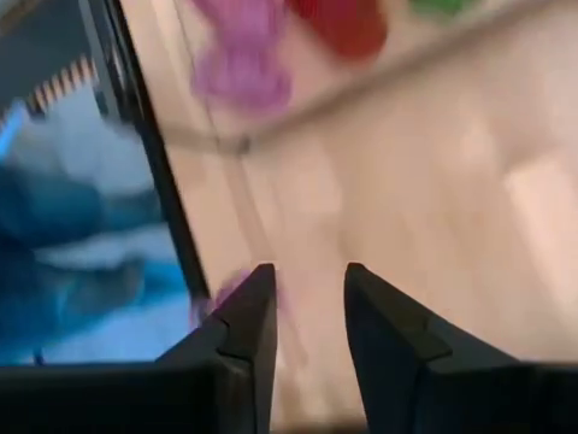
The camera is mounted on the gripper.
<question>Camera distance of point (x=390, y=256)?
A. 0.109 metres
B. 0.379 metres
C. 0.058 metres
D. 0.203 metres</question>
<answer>B. 0.379 metres</answer>
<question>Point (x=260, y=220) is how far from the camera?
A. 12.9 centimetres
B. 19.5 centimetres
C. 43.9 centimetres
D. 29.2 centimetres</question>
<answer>C. 43.9 centimetres</answer>
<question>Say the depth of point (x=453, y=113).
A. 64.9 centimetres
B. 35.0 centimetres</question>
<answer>B. 35.0 centimetres</answer>
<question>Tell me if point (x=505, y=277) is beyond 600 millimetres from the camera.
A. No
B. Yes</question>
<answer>A. No</answer>
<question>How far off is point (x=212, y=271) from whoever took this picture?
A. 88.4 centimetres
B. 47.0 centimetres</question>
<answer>B. 47.0 centimetres</answer>
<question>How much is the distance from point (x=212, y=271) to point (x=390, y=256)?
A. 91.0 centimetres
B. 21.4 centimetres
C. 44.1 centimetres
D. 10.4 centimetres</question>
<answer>B. 21.4 centimetres</answer>
